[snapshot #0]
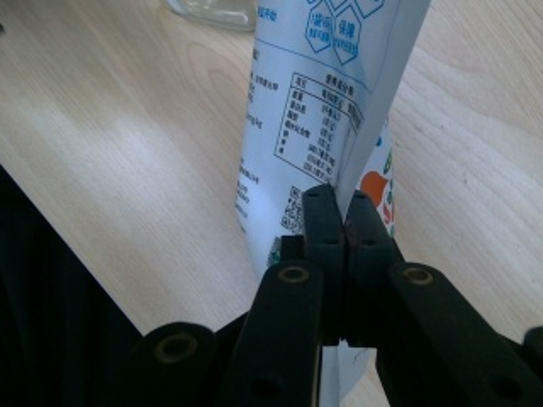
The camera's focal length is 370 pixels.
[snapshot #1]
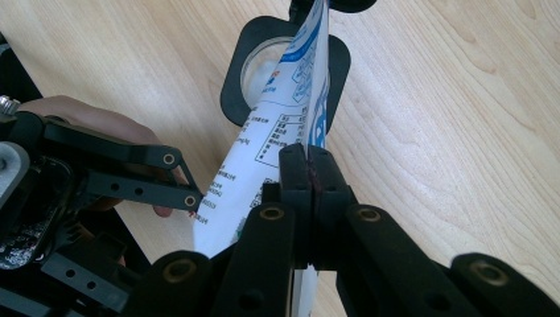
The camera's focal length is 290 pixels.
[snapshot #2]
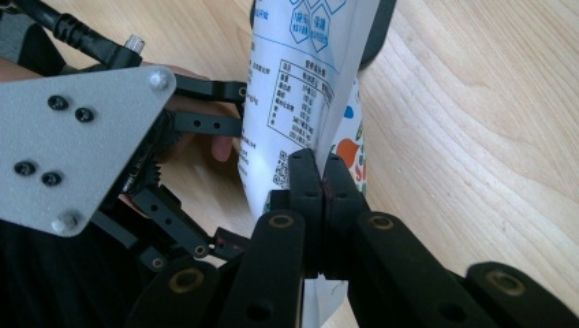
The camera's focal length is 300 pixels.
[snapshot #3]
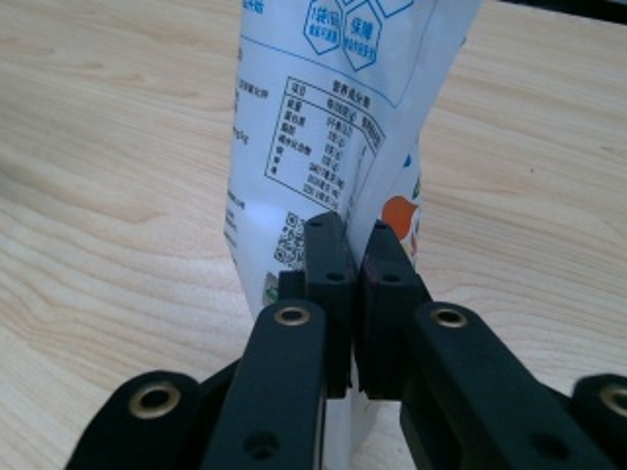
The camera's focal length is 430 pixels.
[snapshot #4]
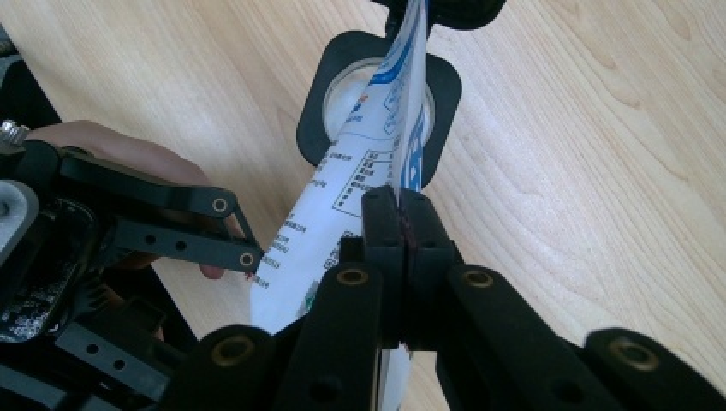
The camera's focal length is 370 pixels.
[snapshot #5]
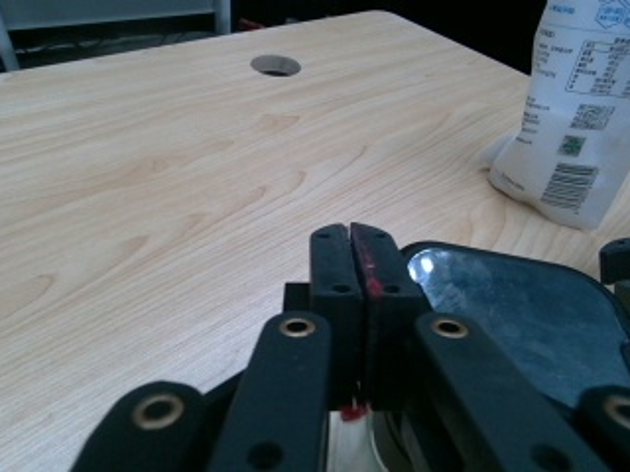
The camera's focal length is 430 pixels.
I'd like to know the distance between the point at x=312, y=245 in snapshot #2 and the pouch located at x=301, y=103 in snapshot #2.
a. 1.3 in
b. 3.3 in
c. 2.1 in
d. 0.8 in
c. 2.1 in
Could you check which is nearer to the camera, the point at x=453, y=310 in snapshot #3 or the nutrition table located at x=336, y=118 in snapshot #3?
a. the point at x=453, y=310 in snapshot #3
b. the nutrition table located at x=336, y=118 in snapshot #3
a. the point at x=453, y=310 in snapshot #3
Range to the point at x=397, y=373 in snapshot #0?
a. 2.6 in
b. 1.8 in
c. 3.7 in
a. 2.6 in
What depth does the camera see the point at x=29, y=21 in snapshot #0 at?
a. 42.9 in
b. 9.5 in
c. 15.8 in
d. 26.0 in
b. 9.5 in
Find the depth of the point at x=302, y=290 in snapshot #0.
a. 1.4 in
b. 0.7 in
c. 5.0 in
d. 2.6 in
d. 2.6 in
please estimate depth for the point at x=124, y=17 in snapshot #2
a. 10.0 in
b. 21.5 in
a. 10.0 in
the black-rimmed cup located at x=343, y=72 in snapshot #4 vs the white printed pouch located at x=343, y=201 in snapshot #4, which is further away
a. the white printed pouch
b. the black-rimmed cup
b. the black-rimmed cup
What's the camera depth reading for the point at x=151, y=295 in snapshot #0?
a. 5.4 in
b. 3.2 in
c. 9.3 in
c. 9.3 in
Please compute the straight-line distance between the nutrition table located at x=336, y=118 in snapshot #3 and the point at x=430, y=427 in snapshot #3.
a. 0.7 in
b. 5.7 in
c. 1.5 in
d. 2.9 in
d. 2.9 in
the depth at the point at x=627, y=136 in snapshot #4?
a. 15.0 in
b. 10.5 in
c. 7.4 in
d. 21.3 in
b. 10.5 in
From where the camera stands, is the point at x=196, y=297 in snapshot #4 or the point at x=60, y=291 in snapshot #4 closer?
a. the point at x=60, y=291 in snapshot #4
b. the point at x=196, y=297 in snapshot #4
a. the point at x=60, y=291 in snapshot #4
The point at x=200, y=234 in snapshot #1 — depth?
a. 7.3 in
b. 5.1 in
b. 5.1 in
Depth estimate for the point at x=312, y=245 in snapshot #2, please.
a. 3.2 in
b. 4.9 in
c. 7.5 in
a. 3.2 in
